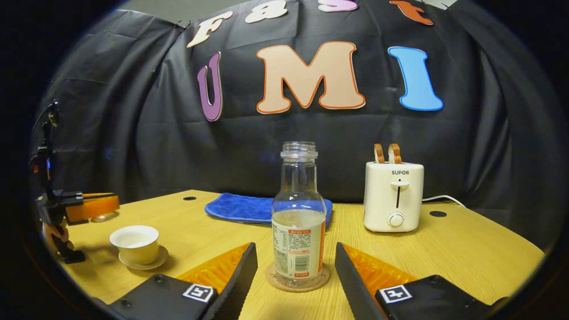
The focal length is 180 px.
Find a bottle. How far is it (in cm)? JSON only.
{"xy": [298, 204], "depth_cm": 17.4}
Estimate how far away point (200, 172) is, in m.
0.765
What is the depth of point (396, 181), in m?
0.321
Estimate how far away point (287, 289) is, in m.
0.178
